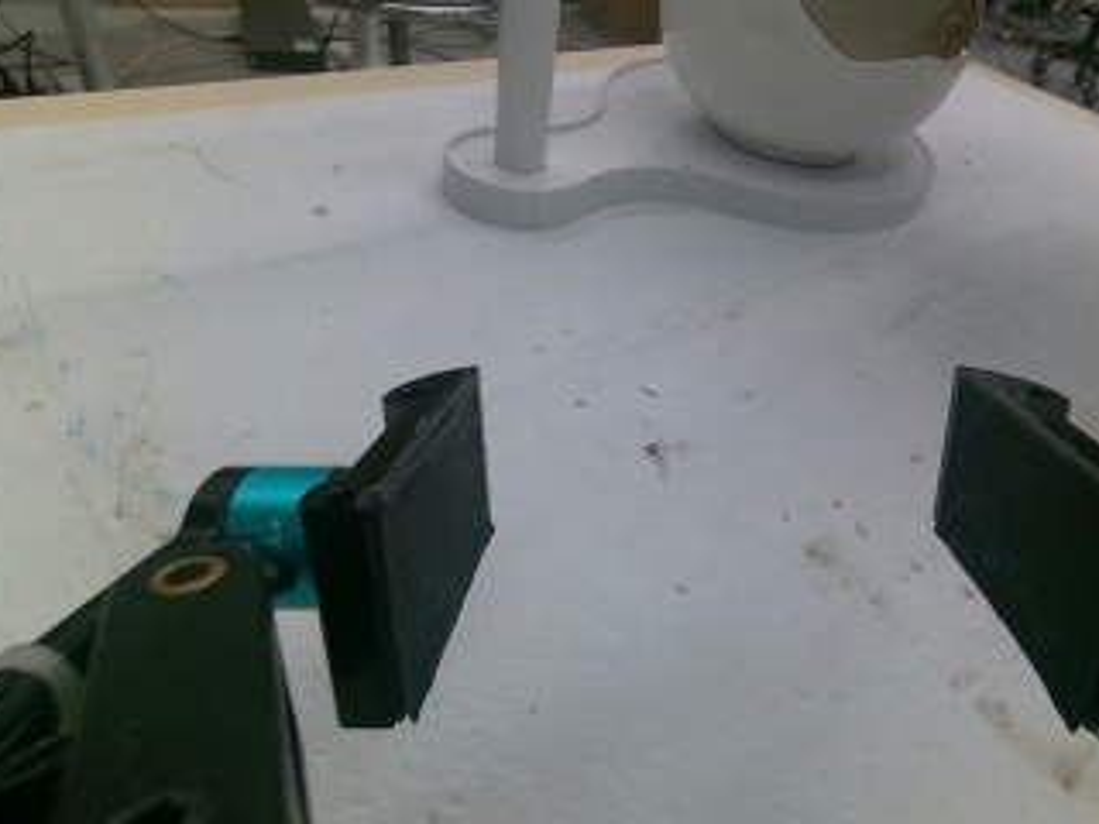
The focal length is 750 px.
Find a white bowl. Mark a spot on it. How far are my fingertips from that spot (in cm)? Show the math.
Where the fingertips would meet: pixel (713, 461), depth ≈ 11.4 cm
White bowl: pixel (812, 77), depth ≈ 28.9 cm
Ahead = object depth - fingertip depth = 28.9 - 11.4 = 17.5 cm
Right of the fingertips ≈ 5.4 cm
Down from the fingertips ≈ -13.8 cm
Straight-line distance = sqrt(ahead^2 + right^2 + down^2) = sqrt(17.5^2 + 5.4^2 + (-13.8)^2) = 22.9 cm
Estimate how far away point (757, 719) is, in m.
0.15
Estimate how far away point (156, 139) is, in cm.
28.3
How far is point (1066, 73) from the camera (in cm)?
321.8
